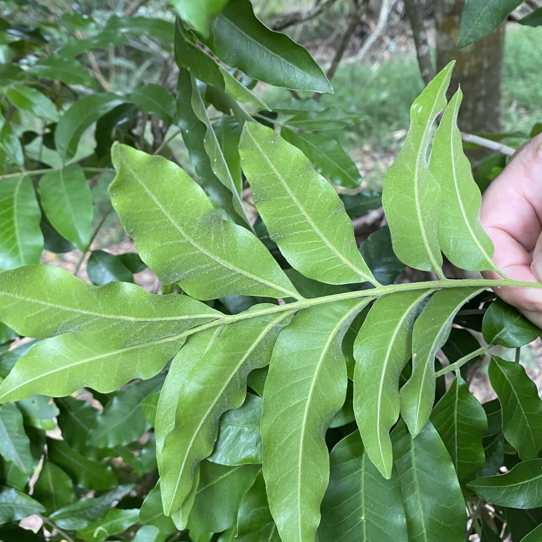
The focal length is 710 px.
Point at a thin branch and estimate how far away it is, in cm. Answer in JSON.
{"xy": [488, 144], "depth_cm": 54.4}
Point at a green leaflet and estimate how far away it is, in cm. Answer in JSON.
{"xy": [304, 423], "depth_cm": 32.3}
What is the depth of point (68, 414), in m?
0.51
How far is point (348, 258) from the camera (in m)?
0.34
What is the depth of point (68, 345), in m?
0.33
